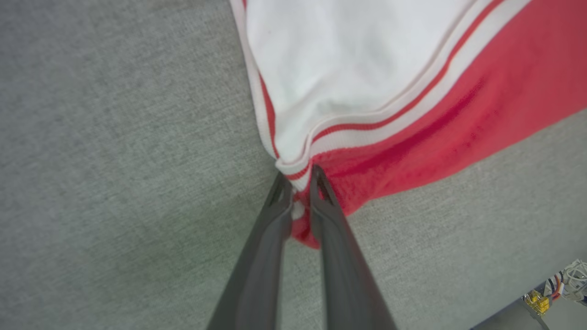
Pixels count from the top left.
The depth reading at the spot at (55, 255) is 9.0 centimetres.
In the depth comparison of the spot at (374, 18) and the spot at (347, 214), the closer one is the spot at (374, 18).
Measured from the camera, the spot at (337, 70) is 8.4 centimetres away.
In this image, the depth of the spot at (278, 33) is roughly 8.0 centimetres.
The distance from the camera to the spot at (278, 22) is 7.9 centimetres.
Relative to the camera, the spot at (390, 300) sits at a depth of 12.9 centimetres.
